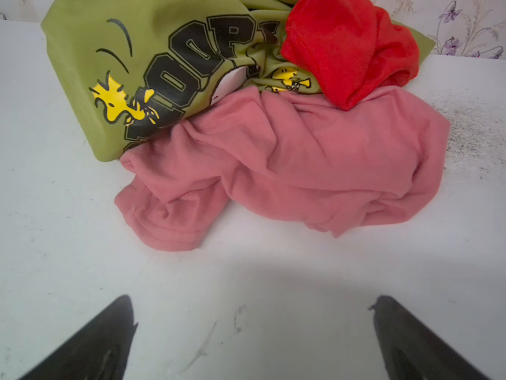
### One statement says the fabric at (x=150, y=28) is right of the image centre; another says it is left. Which should be rejected, the second or the first?
A: the first
B: the second
A

### Would cropping away the left half of this picture keep the part of the fabric at (x=150, y=28) in view?
A: no
B: yes
A

